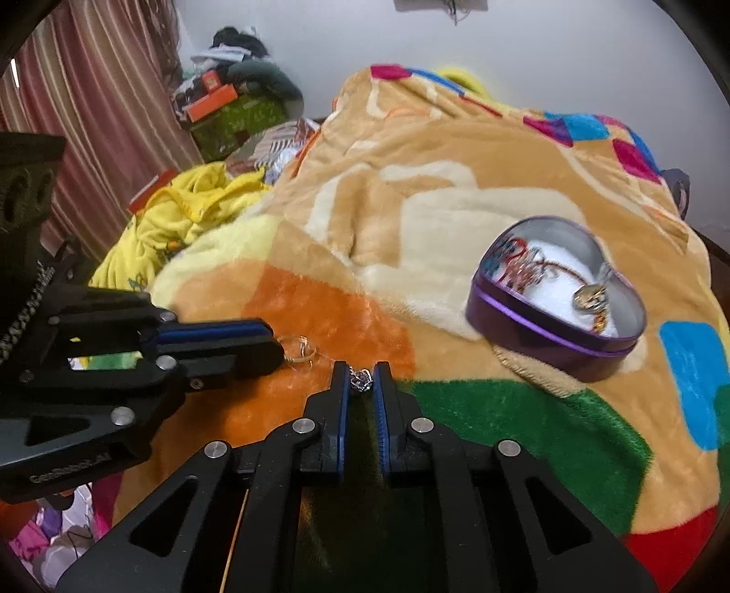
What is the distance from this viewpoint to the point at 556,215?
0.17m

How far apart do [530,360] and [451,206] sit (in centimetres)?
13.8

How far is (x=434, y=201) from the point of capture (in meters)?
0.21

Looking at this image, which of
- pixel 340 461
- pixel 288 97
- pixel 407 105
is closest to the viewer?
pixel 340 461

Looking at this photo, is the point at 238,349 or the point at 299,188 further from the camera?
the point at 299,188

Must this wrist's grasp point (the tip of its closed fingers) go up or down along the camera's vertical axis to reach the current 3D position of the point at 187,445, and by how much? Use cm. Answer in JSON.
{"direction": "down", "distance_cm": 2.5}

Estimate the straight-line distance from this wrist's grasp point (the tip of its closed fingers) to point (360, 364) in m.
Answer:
0.008

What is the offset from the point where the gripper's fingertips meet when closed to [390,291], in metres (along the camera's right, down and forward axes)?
(0.019, -0.043, 0.031)

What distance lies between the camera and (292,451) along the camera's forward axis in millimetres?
67

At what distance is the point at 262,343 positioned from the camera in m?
0.11

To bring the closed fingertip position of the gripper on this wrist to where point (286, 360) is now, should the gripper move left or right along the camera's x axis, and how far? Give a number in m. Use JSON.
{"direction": "left", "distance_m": 0.032}

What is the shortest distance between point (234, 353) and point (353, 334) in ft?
0.20

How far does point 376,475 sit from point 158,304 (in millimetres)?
145

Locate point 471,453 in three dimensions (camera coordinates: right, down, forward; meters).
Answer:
(0.033, 0.043, 0.067)

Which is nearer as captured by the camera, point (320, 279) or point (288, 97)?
point (320, 279)

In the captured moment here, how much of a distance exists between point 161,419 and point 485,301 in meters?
0.14

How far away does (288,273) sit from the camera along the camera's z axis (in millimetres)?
155

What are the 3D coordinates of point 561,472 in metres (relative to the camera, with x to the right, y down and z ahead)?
(0.087, 0.072, 0.078)

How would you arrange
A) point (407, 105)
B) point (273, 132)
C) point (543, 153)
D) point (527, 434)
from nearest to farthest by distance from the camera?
point (527, 434) < point (543, 153) < point (407, 105) < point (273, 132)

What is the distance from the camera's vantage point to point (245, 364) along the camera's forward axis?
10.6cm

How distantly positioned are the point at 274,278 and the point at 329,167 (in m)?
0.20

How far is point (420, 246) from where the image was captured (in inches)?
7.25

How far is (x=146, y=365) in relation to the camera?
3.03 inches

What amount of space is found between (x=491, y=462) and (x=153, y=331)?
13.1 cm

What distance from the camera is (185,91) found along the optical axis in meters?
1.11

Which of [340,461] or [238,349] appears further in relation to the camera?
[238,349]

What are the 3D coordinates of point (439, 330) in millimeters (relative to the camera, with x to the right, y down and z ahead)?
(43, 15, 142)
